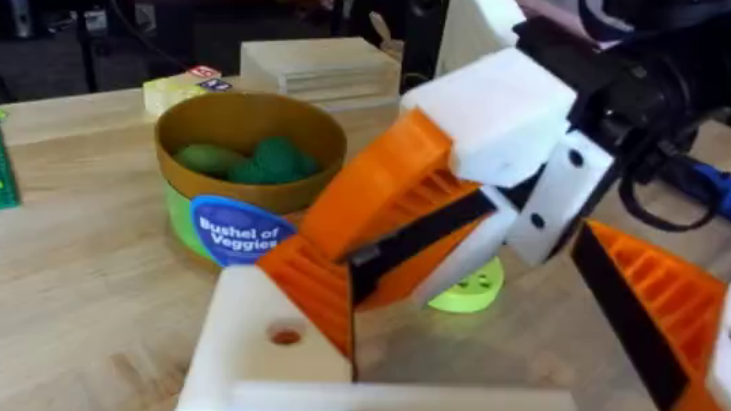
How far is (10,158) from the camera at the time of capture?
1.489 feet

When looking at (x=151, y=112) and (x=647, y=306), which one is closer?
(x=647, y=306)

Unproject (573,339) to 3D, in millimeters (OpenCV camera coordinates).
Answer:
(162, 105, 391)

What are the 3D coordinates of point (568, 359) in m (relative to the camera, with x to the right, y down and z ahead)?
(0.151, 0.115, 0.373)

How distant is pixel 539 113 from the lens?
165 mm

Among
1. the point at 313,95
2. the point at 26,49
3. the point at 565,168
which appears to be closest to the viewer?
the point at 565,168

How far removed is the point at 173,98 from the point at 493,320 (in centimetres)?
41.7

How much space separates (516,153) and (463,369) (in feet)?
0.724

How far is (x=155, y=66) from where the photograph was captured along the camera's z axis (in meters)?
1.681

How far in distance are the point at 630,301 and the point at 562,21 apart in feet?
2.745

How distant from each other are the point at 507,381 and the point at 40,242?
36.4 centimetres

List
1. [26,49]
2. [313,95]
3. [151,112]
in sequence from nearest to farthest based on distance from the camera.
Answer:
[151,112] → [313,95] → [26,49]

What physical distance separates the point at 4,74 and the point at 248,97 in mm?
2693

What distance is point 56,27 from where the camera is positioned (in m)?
3.030

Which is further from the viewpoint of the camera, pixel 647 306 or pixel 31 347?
pixel 31 347

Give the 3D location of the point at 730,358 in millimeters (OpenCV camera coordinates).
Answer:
(79, 33, 110)

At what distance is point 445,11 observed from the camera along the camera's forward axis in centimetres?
29.4

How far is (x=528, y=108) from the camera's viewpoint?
16.3 centimetres

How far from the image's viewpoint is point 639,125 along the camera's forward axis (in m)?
0.176

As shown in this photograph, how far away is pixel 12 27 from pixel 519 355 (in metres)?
3.556

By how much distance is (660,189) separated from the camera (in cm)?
62.7

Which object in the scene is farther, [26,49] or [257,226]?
[26,49]

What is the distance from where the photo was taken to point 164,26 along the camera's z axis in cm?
155.8
